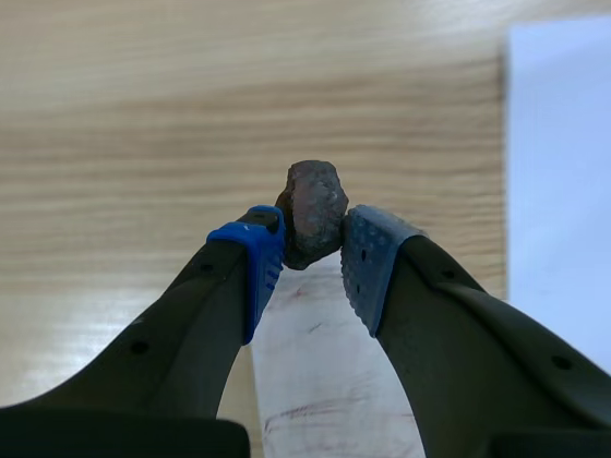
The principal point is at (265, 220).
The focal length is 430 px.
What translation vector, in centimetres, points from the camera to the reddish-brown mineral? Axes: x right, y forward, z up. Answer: [1.6, 14.3, 0.2]
